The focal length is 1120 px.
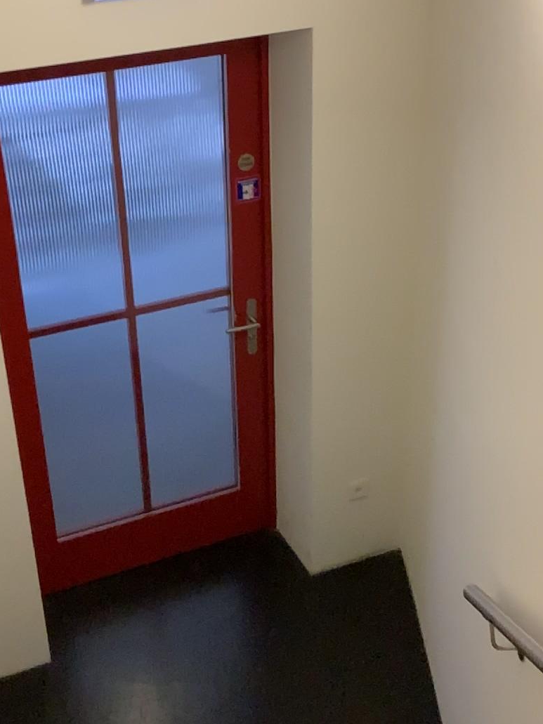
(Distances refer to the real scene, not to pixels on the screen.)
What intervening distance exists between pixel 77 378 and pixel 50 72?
1.28m

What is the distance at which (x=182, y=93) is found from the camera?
11.8ft

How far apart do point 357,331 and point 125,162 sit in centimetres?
96

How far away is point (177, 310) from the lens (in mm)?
4020

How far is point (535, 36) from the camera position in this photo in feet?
7.39

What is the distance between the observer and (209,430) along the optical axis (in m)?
4.31

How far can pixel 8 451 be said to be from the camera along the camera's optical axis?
3541mm

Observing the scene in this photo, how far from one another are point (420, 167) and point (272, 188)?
529mm

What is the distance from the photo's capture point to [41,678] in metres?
3.91

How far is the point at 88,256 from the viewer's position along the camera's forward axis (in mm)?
3749

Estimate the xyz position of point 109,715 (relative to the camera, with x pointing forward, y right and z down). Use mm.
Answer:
(3759, -541, 1176)

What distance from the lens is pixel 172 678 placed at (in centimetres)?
391

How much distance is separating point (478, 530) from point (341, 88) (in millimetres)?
1368

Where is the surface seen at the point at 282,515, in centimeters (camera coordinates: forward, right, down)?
(434, 4, 59)

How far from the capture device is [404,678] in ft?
12.8

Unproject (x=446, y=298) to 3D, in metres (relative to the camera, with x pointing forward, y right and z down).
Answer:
(3.30, 0.51, -0.19)
